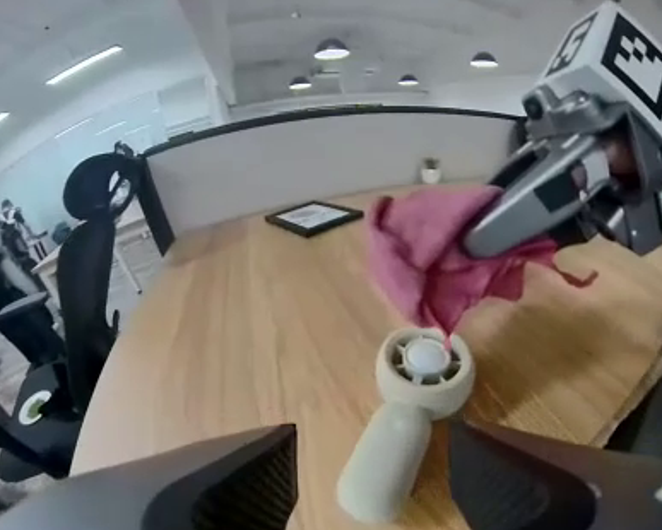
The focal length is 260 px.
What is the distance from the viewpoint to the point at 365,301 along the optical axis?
30.8cm

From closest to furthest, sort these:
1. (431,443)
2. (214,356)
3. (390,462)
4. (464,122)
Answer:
(390,462)
(431,443)
(214,356)
(464,122)

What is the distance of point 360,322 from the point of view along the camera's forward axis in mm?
277

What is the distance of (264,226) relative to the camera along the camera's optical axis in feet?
2.081

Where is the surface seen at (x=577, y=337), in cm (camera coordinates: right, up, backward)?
(25.4, -6.8, -18.7)

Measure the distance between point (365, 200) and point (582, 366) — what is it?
64.5 cm

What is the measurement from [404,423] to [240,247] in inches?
19.22

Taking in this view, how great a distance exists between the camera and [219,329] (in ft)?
1.007

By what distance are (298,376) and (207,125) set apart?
5.594 metres

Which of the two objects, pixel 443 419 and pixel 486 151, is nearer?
pixel 443 419

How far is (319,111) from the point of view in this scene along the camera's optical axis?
0.728m

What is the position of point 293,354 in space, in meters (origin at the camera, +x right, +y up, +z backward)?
(-0.039, -0.089, -0.249)

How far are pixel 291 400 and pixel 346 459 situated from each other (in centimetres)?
7.0

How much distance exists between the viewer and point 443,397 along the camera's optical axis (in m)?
0.146

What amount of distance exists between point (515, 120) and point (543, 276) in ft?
3.097

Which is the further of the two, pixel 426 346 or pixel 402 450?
pixel 426 346

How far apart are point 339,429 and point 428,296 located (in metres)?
0.121

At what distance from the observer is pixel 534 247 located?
148mm

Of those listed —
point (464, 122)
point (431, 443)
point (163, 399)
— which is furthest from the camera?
point (464, 122)

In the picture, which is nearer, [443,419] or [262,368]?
[443,419]

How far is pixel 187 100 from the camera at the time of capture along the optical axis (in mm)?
4246

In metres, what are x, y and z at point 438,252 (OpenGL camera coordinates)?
(0.059, 0.008, -0.136)

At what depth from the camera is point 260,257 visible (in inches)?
18.82
